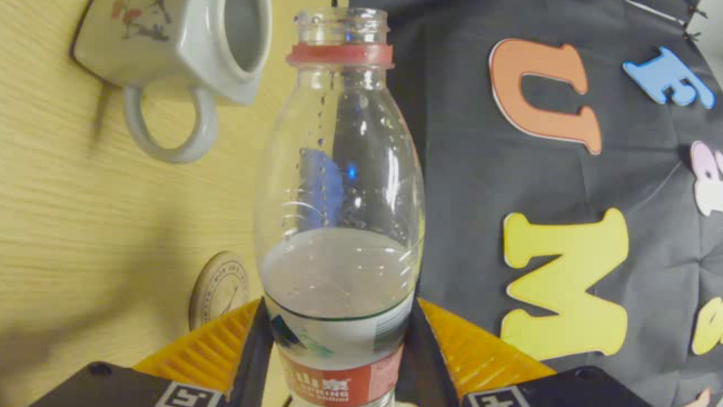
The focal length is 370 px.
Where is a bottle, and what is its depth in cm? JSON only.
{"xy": [340, 175], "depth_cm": 9.7}
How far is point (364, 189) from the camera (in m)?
0.097
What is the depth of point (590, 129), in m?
0.621
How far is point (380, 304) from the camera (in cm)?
10.7
